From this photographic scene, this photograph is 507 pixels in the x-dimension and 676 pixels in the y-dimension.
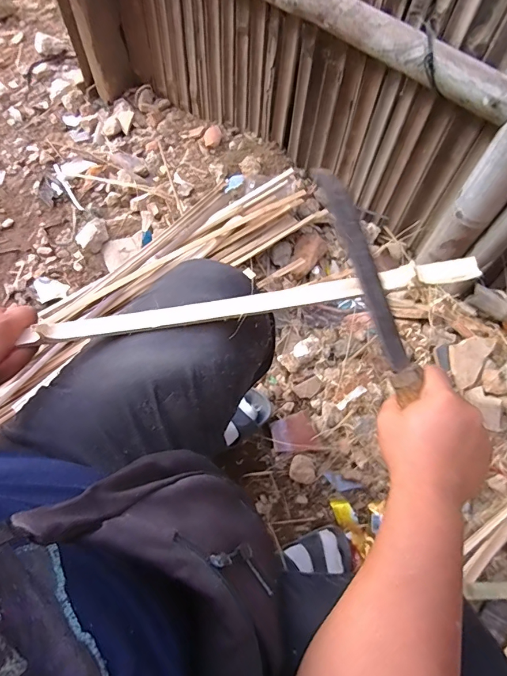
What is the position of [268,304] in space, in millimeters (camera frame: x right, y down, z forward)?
(16, -35, 437)

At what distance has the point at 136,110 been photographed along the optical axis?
1080mm

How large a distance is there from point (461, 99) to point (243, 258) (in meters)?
0.460

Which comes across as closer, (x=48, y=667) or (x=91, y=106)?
(x=48, y=667)

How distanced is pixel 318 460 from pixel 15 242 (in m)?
0.840

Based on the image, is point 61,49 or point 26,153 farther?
point 61,49

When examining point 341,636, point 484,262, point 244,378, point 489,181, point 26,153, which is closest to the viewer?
point 341,636

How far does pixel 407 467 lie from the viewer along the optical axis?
0.347 metres

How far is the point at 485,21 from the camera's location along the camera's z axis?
1.954 ft

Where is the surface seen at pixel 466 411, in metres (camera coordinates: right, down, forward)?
(0.185, 0.064, 0.358)

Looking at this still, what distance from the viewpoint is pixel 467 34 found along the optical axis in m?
0.616

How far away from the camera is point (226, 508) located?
1.172 feet

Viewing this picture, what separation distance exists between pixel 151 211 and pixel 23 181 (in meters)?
0.362

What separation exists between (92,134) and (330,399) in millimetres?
909

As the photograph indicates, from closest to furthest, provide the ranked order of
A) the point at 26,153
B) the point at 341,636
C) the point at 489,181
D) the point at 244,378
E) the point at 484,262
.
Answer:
the point at 341,636 < the point at 244,378 < the point at 489,181 < the point at 484,262 < the point at 26,153

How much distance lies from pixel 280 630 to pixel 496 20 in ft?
2.636

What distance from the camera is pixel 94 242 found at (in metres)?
0.940

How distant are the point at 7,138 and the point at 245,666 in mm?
1261

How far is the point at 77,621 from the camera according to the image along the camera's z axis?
0.259m

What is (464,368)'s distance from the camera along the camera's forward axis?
81.4 centimetres

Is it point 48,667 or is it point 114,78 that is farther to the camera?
point 114,78

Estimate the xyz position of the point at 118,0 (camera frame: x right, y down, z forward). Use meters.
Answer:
(-0.308, -0.772, 0.941)

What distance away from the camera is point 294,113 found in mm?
897
